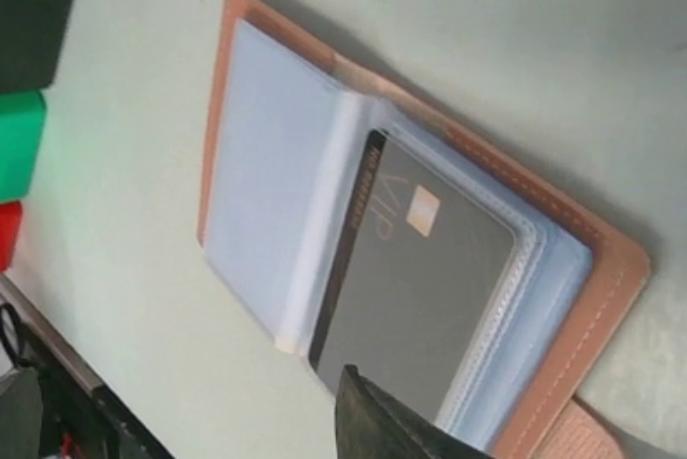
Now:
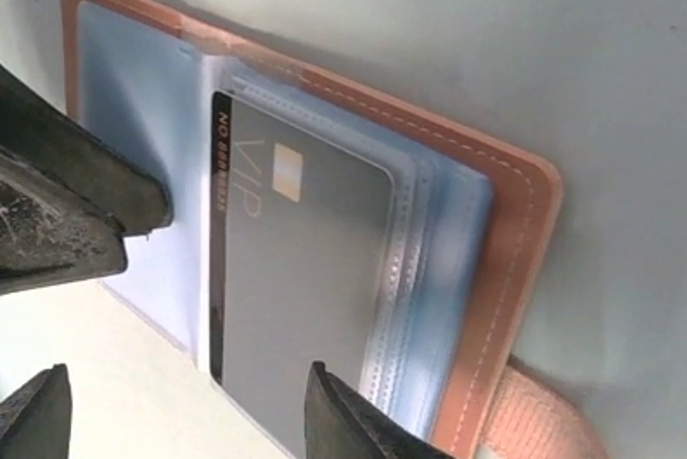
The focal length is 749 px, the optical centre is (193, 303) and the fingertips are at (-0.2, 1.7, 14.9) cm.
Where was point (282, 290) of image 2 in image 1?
[394, 303]
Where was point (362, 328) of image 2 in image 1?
[460, 349]
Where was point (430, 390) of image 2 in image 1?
[501, 408]
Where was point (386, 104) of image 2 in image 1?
[517, 172]
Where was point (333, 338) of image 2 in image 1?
[431, 352]
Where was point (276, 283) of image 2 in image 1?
[389, 296]
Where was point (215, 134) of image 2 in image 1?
[363, 163]
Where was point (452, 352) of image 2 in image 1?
[527, 381]
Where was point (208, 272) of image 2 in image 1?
[328, 274]
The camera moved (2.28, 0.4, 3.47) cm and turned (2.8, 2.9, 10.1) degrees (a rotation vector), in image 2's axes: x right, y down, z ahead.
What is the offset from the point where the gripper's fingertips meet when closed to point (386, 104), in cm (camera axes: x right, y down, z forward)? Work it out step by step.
Match in image 1: (517, 172)
Lens distortion: small
Without the rotation = (517, 172) rotated by (-2.8, -2.9, -10.1) degrees = (447, 162)
Disparity in x = 447 − 386 = 61 px
Pixels from centre = 447 − 193 = 254 px
Depth = (focal length × move right − pixels from centre × move ahead) ÷ disparity = (749 × 2.28 − 254 × 3.47) ÷ 61 = (1707.72 − 881.38) ÷ 61 = 826.34 ÷ 61 = 13.5 cm
Right of the camera = (x − centre x) × depth ÷ focal length = (386 − 193) × 13.5 ÷ 749 = 3.5 cm
Down from the camera = (y − centre y) × depth ÷ focal length = (104 − 303) × 13.5 ÷ 749 = -3.6 cm
Offset = (right, down, depth) − fingertips = (3.5, -3.6, 13.5) − (-0.2, 1.7, 14.9) = (3.7, -5.3, -1.4) cm
Between the fingers? no
